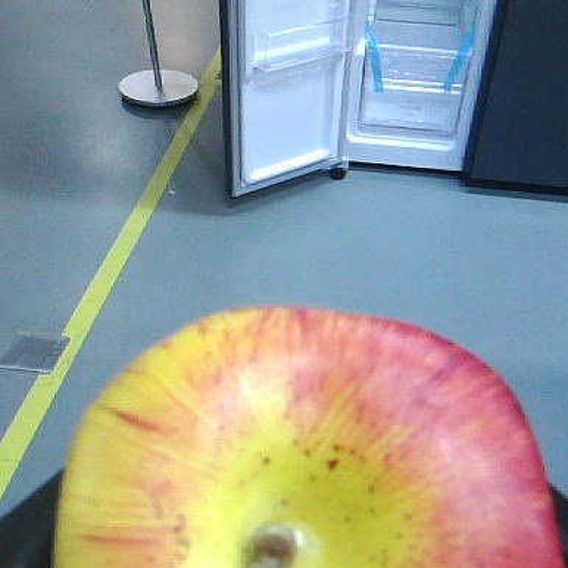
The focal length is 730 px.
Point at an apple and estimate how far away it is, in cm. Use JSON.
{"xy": [308, 503], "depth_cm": 8.7}
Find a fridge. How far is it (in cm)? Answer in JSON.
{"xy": [333, 84], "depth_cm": 201.3}
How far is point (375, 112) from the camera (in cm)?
222.2
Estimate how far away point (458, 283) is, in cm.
184.7
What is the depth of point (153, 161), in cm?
228.2
